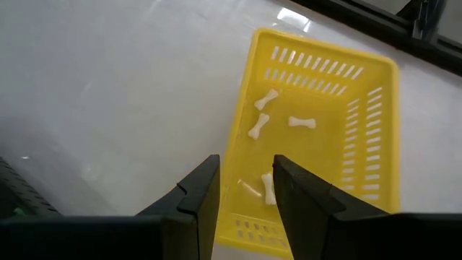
The lateral and vertical move bringing the gripper in line with the yellow basket at pixel (334, 81) is 3 in to the right and 1 in up.
Along the tool axis, the yellow basket at pixel (334, 81) sits beyond the tool tip by 4 in.
